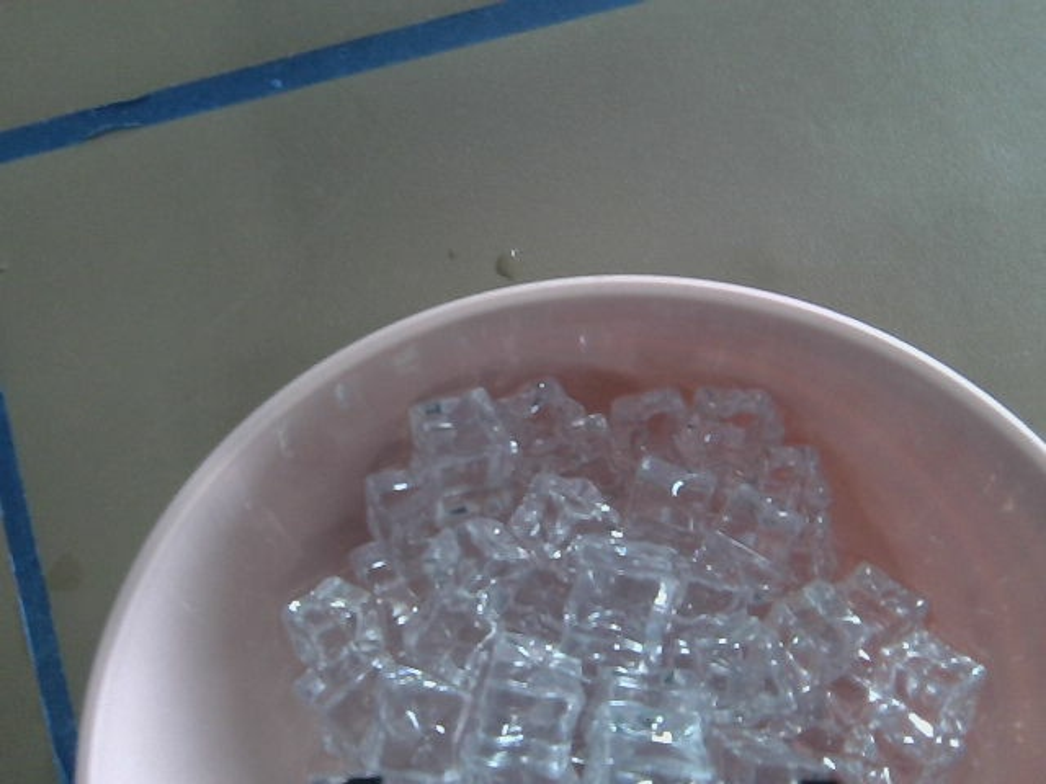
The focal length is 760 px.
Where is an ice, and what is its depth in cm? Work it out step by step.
Position in the image: (561, 510)
Endpoints: (545, 558), (589, 482)
Size in the image = √((589 − 545)² + (558 − 482)²) = 88 px
Physical size ≈ 2.2 cm
Distance = focal length × physical size / size in the image = 760 × 2.2 / 88 = 19.0 cm
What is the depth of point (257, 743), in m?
0.192
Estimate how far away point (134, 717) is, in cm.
15.1
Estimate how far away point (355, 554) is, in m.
0.197
